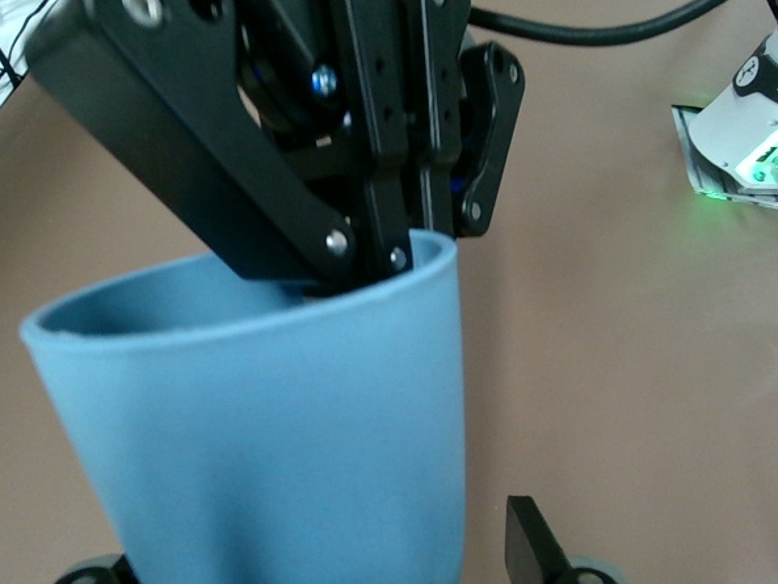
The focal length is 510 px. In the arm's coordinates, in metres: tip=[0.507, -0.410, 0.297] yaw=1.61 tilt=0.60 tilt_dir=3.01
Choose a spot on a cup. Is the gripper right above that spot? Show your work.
Cup: pixel (284, 440)
Where the gripper would land: (359, 505)
Gap right in the picture: about -0.017 m
Gap up in the picture: about -0.001 m
Picture right, in the arm's axes = (cos(yaw), sin(yaw)) = (cos(1.61), sin(1.61)) = (-0.039, 0.999)
Picture up, in the arm's axes = (-sin(yaw), cos(yaw)) = (-0.999, -0.039)
Move = gap right * picture right + gap up * picture up = -0.017 * (-0.039, 0.999) + (-0.001) * (-0.999, -0.039) = (0.002, -0.017) m
Target = tip + move = (0.507, -0.410) + (0.002, -0.017) = (0.509, -0.427) m
Distance to move = sqrt(0.002^2 + (-0.017)^2) = 0.017 m
Lined up (within 0.02 m)? 0.017 < 0.02, so yes
